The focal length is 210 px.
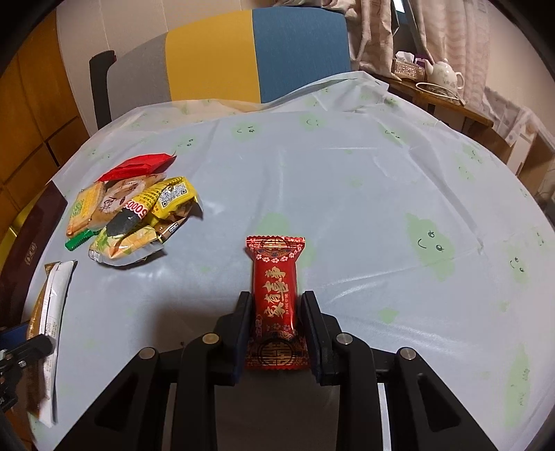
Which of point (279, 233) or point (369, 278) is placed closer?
point (369, 278)

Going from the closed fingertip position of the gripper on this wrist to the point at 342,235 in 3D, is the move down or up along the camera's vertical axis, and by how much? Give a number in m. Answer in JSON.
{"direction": "up", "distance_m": 0.041}

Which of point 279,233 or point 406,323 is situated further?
point 279,233

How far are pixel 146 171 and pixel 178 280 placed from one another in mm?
155

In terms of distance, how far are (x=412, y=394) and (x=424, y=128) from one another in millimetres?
405

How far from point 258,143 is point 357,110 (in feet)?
0.72

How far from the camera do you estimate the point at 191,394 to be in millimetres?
48

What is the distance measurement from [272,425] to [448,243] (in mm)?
183

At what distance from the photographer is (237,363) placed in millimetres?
69

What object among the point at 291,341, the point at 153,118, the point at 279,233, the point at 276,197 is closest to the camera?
the point at 291,341

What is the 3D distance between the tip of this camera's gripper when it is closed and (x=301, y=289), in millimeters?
17

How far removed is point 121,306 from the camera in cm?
12.2

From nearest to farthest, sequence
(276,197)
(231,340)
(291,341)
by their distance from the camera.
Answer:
(231,340), (291,341), (276,197)

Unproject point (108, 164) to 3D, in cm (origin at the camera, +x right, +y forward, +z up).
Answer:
(-30.8, 28.2, 14.4)

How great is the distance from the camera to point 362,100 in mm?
496

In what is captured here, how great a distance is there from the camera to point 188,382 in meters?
0.05

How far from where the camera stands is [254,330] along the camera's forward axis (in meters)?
0.10

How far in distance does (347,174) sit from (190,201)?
148mm

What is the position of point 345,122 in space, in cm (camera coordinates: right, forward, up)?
(10.5, 27.5, 18.1)

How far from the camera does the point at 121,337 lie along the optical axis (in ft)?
0.35

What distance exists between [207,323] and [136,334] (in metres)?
0.05

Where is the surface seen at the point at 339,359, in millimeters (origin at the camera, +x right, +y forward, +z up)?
(24, 69, -44)

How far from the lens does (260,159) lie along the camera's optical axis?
0.727 ft

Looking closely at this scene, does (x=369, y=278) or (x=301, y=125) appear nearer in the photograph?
(x=369, y=278)

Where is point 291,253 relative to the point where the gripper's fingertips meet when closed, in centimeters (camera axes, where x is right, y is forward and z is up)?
(0.8, 0.0, 3.0)

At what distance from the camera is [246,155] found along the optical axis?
0.23 metres

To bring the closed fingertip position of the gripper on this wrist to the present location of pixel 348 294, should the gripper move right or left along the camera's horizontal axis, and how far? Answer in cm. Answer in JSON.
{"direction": "right", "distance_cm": 4.3}
